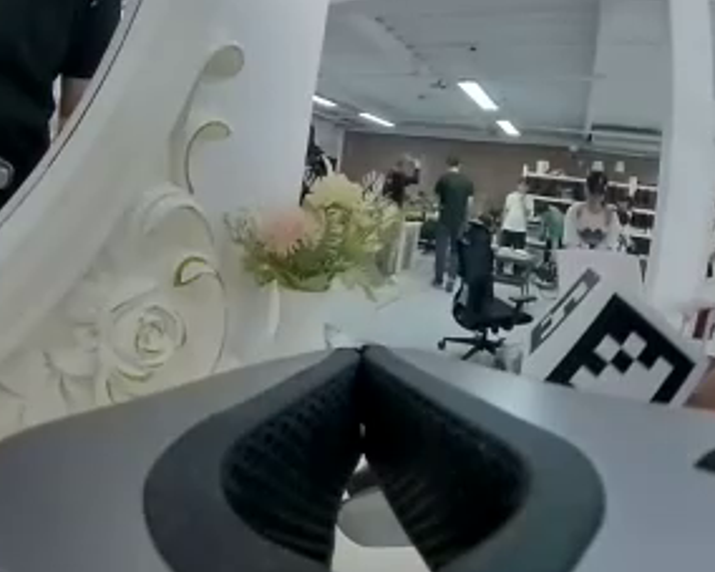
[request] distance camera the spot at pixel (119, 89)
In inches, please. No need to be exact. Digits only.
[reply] 8
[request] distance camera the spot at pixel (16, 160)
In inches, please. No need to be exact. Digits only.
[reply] 7
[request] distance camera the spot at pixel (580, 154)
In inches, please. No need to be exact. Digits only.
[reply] 157
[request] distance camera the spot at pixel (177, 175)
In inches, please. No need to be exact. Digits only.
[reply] 10
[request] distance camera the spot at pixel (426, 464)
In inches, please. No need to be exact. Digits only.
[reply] 4
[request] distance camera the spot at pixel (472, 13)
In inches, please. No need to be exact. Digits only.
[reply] 93
